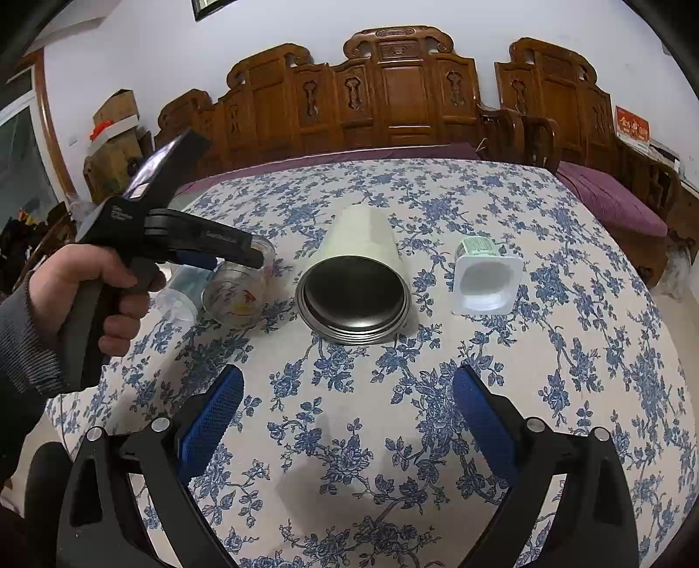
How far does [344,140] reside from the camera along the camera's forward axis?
3.816ft

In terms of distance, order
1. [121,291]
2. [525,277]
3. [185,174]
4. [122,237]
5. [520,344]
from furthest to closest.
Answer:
[525,277], [520,344], [185,174], [121,291], [122,237]

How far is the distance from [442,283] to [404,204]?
0.198 meters

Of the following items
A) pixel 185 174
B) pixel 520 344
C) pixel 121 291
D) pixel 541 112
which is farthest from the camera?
pixel 541 112

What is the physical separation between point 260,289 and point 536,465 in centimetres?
27.2

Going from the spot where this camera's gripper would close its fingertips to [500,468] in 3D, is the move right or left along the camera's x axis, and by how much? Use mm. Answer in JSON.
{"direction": "right", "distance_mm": 49}

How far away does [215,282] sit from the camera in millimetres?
246

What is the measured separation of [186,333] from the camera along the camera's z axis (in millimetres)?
279

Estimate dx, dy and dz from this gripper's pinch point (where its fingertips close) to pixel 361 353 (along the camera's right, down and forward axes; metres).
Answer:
(0.010, 0.014, 0.099)

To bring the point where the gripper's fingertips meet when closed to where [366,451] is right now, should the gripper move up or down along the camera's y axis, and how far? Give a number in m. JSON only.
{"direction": "down", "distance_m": 0.073}

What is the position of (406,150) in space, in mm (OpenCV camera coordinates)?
(252, -628, 1031)

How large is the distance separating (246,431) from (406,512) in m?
0.137

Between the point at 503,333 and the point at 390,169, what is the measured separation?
467 mm

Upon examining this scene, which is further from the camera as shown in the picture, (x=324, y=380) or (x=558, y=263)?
(x=558, y=263)

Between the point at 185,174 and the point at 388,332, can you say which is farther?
the point at 388,332

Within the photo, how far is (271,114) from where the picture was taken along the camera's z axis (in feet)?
3.813

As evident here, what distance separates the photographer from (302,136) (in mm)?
1198

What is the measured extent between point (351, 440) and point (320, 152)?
52.48 inches

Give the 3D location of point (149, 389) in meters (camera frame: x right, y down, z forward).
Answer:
(-0.221, 0.106, 0.226)

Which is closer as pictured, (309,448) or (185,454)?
(185,454)

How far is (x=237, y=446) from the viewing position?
177 mm

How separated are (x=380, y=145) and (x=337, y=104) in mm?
306

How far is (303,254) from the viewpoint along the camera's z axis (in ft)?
1.157

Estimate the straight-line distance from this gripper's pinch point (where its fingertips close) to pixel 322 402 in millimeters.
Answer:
88

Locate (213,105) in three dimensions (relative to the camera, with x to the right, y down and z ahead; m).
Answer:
(-0.817, -1.153, 1.182)

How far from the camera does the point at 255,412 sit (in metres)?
0.200

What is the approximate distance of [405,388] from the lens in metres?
0.198
